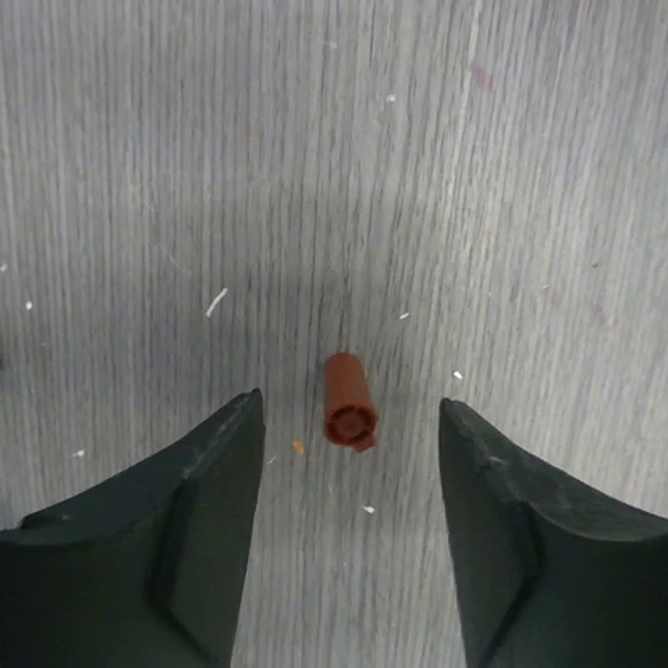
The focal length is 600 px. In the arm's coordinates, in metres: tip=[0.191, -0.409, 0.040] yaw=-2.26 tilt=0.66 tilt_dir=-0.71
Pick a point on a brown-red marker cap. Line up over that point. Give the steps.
Brown-red marker cap: at (352, 416)
Where the gripper would land: (348, 409)
Offset right in the image ≈ 0.000 m
Offset up in the image ≈ 0.004 m
Image right, in the arm's axes = (cos(yaw), sin(yaw)) = (cos(-2.26), sin(-2.26)) = (-0.636, -0.772)
Image up, in the arm's axes = (-sin(yaw), cos(yaw)) = (0.772, -0.636)
Move = offset right * image right + offset up * image up = 0.000 * (-0.636, -0.772) + 0.004 * (0.772, -0.636) = (0.003, -0.003) m
Goal = tip + move = (0.191, -0.409) + (0.003, -0.003) = (0.194, -0.412) m
Distance to move = sqrt(0.003^2 + (-0.003)^2) = 0.004 m
Already lined up (within 0.02 m)? 0.004 < 0.02, so yes
